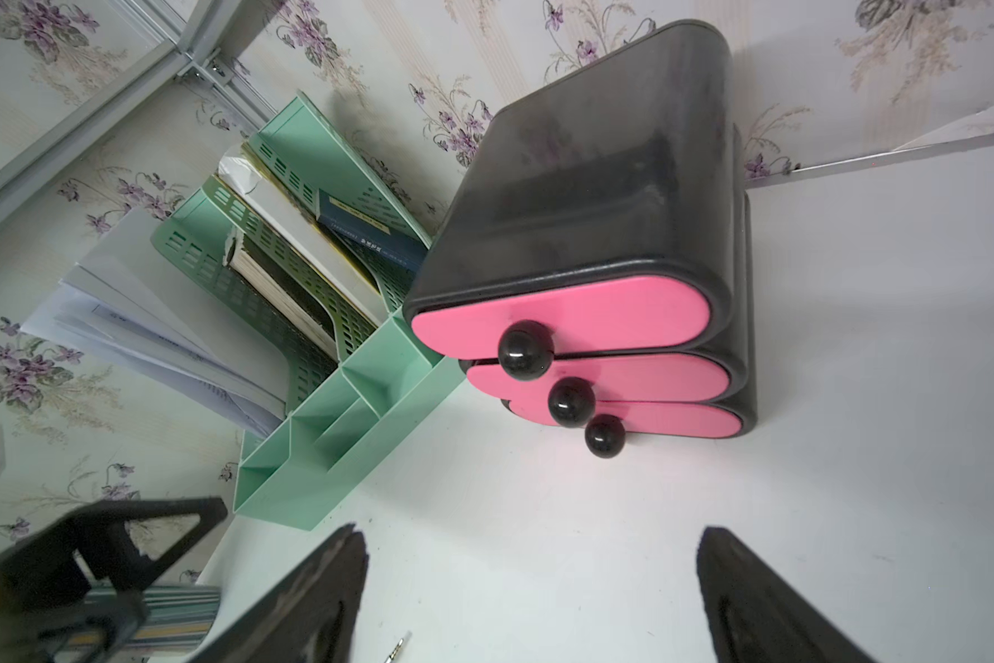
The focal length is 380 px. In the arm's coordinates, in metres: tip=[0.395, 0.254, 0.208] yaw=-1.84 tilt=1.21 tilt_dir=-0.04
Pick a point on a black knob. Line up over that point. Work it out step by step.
Black knob: at (526, 345)
Where the gripper would land: (691, 618)
Error right in the picture ≈ -0.024 m
Error up in the picture ≈ 0.099 m
Picture right, in the arm's axes = (cos(yaw), sin(yaw)) = (cos(-1.84), sin(-1.84)) = (-0.266, -0.964)
Picture up, in the arm's axes = (-sin(yaw), cos(yaw)) = (0.964, -0.266)
Move = error right × picture right + error up × picture up = -0.024 × (-0.266, -0.964) + 0.099 × (0.964, -0.266) = (0.102, -0.003) m
New position = tip + move = (0.395, 0.254) + (0.102, -0.003) = (0.497, 0.251) m
Length of the move = √(0.102² + (-0.003)²) = 0.102 m
Lined up before moving (within 0.02 m)? 0.102 ≥ 0.02, so no
